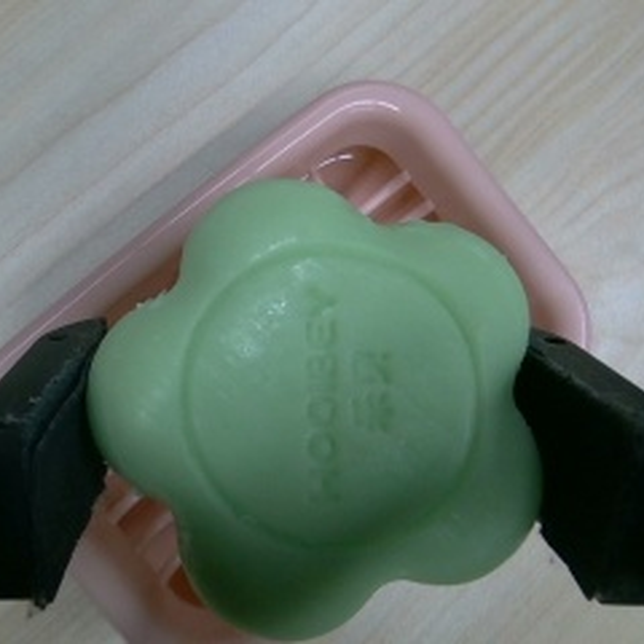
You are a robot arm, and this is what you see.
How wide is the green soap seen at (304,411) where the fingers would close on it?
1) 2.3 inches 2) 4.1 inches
1

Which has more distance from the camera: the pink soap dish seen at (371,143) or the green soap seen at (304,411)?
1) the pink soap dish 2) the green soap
1

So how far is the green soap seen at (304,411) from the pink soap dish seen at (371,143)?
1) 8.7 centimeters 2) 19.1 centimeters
1

